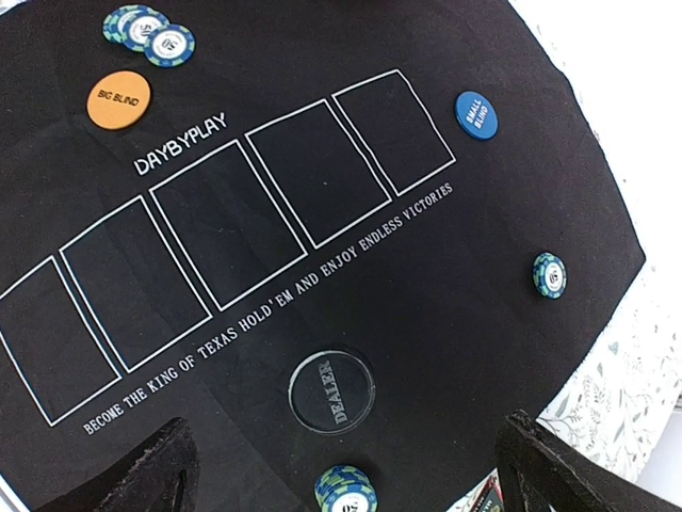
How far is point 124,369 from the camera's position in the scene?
0.654 ft

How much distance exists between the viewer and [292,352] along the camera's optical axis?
0.236 metres

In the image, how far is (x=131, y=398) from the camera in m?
0.198

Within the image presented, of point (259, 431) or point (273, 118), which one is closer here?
point (259, 431)

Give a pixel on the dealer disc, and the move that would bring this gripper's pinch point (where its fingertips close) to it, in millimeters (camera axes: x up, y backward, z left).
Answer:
(330, 390), offset (-41, -143, 10)

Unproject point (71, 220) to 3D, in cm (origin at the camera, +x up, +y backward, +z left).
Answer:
(2.3, -19.8, 18.3)

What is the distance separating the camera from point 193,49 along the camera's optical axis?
235 millimetres

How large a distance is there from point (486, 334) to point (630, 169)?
0.362m

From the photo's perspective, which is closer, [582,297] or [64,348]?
[64,348]

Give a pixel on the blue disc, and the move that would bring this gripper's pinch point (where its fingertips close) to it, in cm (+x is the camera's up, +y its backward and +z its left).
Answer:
(476,115), offset (18.1, -21.3, -12.4)

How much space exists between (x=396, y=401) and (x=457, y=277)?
0.108m

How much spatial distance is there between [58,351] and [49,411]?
45 millimetres

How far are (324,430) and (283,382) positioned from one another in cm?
4.6

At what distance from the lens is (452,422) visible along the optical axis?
10.54 inches

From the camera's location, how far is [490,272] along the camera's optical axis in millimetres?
294

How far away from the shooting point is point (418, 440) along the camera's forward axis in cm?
25.7

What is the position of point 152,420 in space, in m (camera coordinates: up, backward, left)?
(-0.110, -0.201, 0.126)

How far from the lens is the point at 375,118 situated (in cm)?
27.5

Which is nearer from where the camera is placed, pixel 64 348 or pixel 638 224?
pixel 64 348
